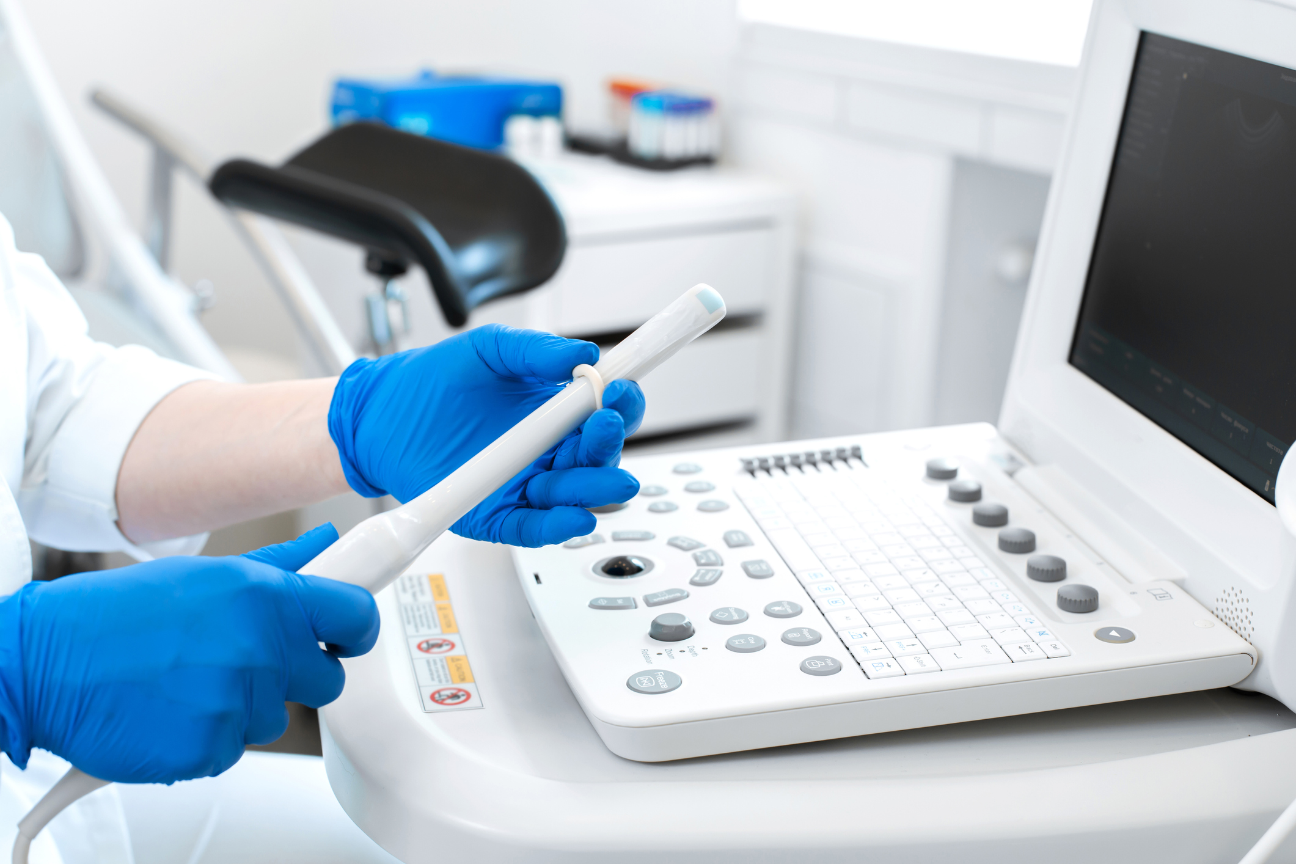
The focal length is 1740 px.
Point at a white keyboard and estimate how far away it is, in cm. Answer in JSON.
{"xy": [847, 602], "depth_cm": 83.2}
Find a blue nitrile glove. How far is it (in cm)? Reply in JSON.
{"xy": [473, 412], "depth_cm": 93.1}
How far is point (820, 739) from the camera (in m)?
0.785
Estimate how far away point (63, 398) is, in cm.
103.7
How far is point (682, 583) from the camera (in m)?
0.853
